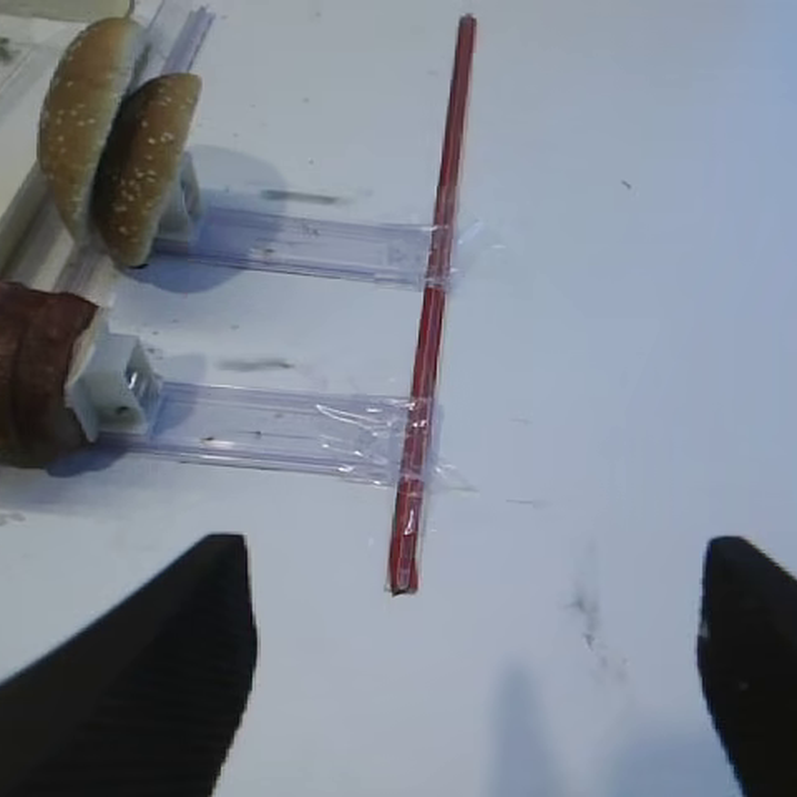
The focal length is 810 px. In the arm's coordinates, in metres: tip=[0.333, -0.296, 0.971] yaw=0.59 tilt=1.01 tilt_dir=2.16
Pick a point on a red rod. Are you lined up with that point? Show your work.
Red rod: pixel (437, 298)
Going straight down, the gripper lands: below the picture
Error right in the picture: about -0.017 m
Error up in the picture: about 0.216 m
Picture right, in the arm's axes = (cos(yaw), sin(yaw)) = (cos(0.59), sin(0.59)) = (0.831, 0.556)
Picture up, in the arm's axes = (-sin(yaw), cos(yaw)) = (-0.556, 0.831)
Move = error right * picture right + error up * picture up = -0.017 * (0.831, 0.556) + 0.216 * (-0.556, 0.831) = (-0.134, 0.170) m
New position = tip + move = (0.333, -0.296) + (-0.134, 0.170) = (0.199, -0.126) m
Distance to move = sqrt((-0.134)^2 + 0.170^2) = 0.216 m
Lined up (within 0.02 m)? 0.216 >= 0.02, so no
